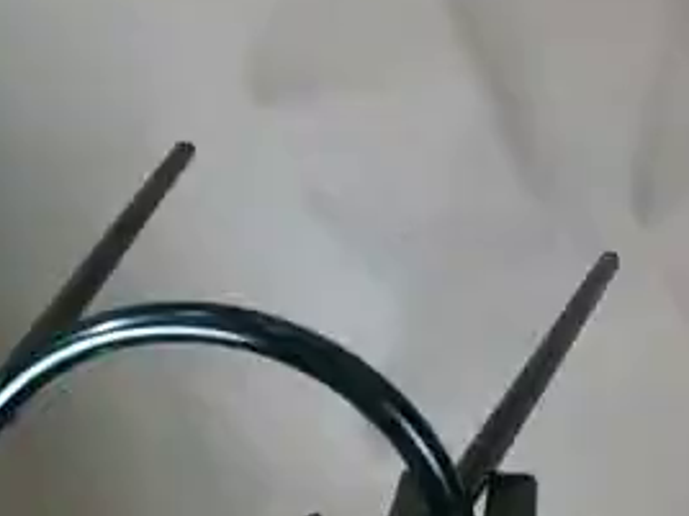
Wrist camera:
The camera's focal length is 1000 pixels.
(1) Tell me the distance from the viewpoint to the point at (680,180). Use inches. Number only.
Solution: 10.2
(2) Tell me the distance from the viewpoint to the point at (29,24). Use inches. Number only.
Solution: 11.9
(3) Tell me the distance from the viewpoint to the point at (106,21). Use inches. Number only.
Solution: 11.6
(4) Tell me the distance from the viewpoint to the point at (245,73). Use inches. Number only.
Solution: 11.3
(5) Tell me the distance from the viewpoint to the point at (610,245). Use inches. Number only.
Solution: 10.6
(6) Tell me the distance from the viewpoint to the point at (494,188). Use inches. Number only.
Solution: 10.8
